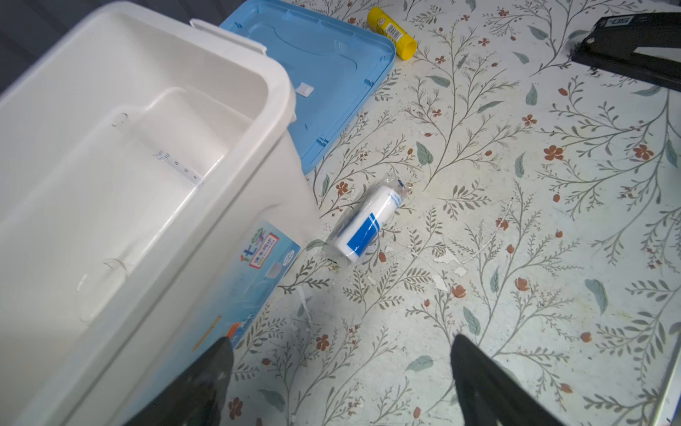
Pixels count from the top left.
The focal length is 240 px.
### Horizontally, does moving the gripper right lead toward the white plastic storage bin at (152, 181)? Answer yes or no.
no

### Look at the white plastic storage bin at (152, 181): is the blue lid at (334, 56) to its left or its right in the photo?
right

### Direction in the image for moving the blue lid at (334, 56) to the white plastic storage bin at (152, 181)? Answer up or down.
down

